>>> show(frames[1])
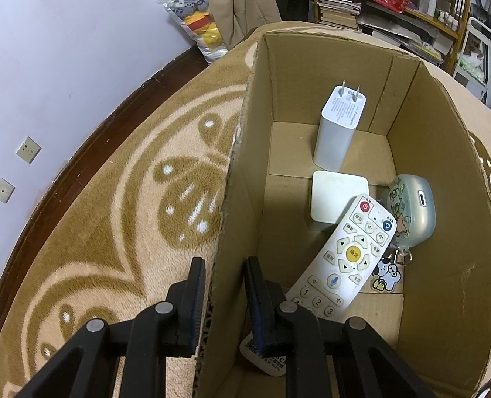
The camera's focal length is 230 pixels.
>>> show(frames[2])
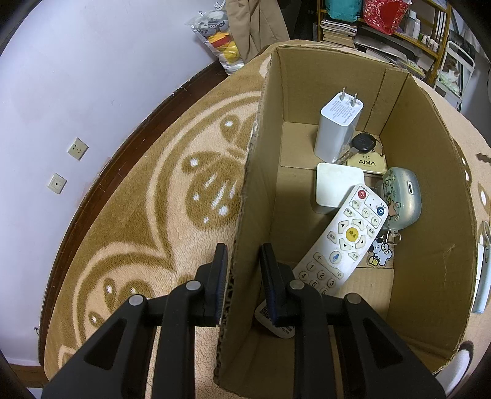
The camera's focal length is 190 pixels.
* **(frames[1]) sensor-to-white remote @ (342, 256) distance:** 14.4 centimeters.
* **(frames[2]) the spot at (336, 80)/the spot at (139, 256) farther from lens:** The spot at (139, 256).
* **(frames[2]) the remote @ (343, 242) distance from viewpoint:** 13.4 centimeters.
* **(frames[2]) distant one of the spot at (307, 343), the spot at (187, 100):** The spot at (187, 100).
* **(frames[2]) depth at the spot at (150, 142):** 96.2 centimeters.
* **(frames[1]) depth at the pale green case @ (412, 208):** 13.0 centimeters.
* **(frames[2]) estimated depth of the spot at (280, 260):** 16.5 centimeters.
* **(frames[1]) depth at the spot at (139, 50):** 79.0 centimeters.
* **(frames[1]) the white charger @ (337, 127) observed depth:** 15.4 centimeters.
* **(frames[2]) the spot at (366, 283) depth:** 13.9 centimeters.
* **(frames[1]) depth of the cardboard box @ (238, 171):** 9.6 centimeters.
